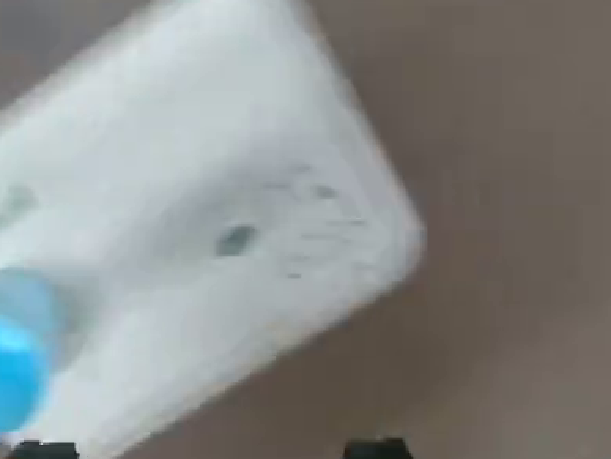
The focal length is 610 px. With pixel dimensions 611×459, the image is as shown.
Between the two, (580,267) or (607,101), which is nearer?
(607,101)

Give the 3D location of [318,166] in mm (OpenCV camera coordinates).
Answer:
(8, -39, 386)

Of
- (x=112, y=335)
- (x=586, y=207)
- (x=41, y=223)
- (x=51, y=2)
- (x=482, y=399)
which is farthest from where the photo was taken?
(x=482, y=399)

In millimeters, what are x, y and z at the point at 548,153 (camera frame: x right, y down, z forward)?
(159, -49, 418)

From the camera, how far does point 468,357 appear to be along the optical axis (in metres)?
0.454

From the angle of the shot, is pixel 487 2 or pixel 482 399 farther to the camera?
pixel 482 399

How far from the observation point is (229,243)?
38.9 cm

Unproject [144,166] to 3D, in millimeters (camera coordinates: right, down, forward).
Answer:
(-98, -38, 363)

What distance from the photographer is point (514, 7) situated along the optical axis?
1.260ft

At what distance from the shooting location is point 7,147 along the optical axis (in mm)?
344

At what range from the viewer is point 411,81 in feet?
1.261

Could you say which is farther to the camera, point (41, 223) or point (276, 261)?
point (276, 261)

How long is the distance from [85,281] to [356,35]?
224 millimetres

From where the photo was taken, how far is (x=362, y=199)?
39.8 cm

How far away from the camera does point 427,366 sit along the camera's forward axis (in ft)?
1.473

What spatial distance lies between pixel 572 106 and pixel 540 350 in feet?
0.584

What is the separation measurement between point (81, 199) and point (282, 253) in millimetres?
131

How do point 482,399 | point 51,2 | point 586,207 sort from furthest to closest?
point 482,399, point 586,207, point 51,2

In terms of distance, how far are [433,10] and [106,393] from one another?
0.322 meters

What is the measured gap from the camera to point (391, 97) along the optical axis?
384 millimetres

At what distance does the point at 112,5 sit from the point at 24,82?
2.61 inches

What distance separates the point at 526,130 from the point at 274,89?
16.8cm

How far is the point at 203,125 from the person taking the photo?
364mm
